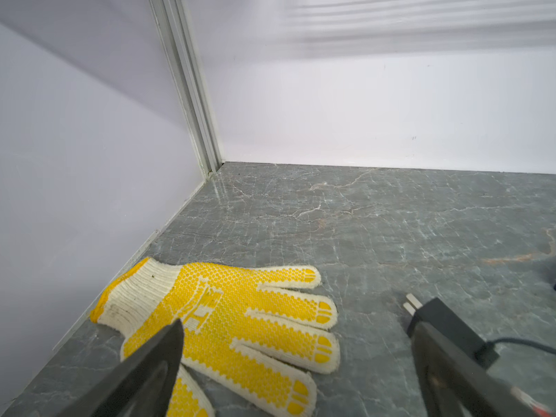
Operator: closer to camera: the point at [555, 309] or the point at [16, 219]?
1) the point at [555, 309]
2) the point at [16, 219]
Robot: 1
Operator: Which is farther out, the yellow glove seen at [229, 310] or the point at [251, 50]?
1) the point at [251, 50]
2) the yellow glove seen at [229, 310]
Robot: 1
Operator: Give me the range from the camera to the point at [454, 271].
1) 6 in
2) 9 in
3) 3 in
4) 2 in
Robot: 2
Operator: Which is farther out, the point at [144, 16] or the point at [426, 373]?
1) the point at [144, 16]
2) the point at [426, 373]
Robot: 1
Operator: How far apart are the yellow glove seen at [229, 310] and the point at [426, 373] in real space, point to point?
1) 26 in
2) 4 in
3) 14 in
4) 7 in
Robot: 4
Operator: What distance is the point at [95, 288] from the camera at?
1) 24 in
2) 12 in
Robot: 2
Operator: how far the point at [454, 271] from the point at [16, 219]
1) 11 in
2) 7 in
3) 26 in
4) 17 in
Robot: 4
